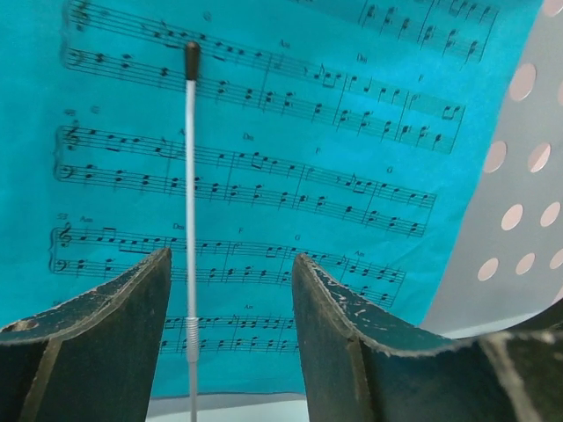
### Where in the image do you see the turquoise music sheet, and how far from the camera (in cm)? Not visible? Then just say 'missing'.
298,185, 18 centimetres

